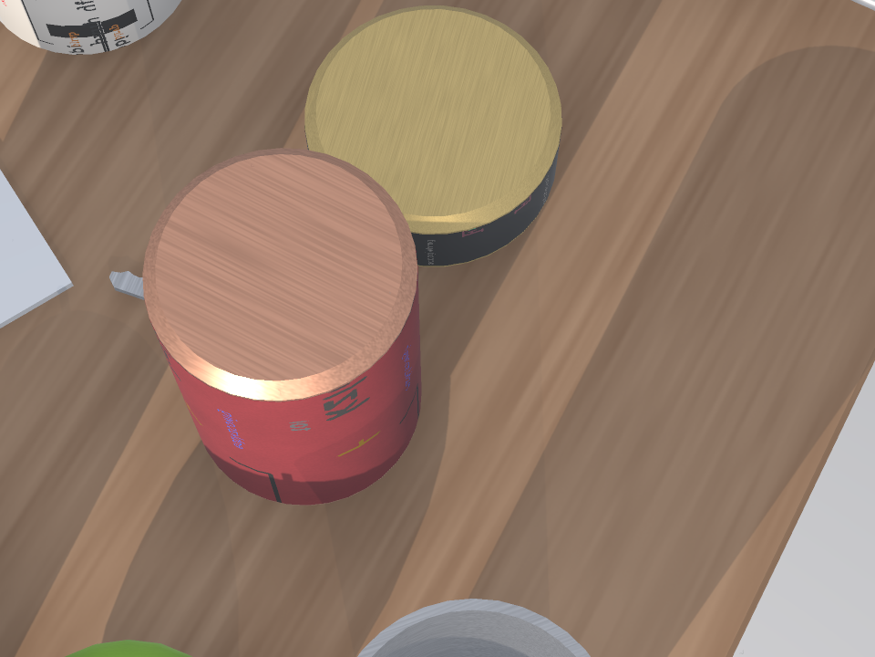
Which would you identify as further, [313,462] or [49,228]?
[49,228]

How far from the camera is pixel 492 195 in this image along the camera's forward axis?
539 millimetres

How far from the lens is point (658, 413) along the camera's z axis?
549 millimetres

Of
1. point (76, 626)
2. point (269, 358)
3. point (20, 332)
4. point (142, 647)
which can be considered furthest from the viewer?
point (20, 332)

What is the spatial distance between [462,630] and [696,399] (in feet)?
0.47

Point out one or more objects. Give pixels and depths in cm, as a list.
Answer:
- can [290,321]: 44.2 cm

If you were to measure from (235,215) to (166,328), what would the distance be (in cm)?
3.6

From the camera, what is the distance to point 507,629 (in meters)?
0.44

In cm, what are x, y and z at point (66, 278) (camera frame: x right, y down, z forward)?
(-12.4, -1.7, 56.3)

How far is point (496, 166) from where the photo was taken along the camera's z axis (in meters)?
0.54

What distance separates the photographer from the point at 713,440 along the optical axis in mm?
546

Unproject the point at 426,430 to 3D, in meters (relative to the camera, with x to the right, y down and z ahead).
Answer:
(-0.004, 0.033, 0.547)

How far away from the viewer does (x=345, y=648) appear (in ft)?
1.71

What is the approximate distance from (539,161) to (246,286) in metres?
0.14

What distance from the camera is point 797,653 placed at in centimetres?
140.3

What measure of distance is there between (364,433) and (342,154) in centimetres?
10.5

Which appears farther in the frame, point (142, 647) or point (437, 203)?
point (437, 203)

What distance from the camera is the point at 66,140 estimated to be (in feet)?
1.92
